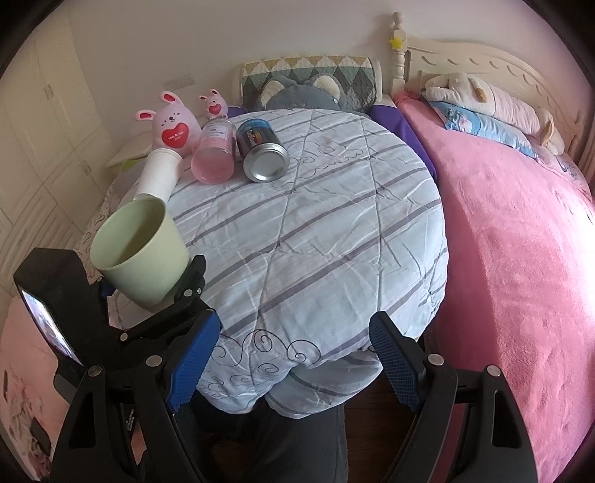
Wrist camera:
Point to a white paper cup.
column 157, row 172
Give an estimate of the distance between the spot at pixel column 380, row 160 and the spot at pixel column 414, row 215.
12.2 cm
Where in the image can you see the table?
column 316, row 230
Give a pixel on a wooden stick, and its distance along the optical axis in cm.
The camera can't see the wooden stick from here.
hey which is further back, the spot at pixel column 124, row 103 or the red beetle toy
I don't see the red beetle toy anywhere in the frame.
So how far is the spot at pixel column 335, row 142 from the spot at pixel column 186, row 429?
60.2 cm
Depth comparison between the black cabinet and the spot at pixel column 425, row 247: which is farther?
I can't see the black cabinet here.
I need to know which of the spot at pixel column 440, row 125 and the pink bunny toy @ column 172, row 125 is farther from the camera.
The spot at pixel column 440, row 125
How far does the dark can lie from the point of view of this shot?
27.0 cm
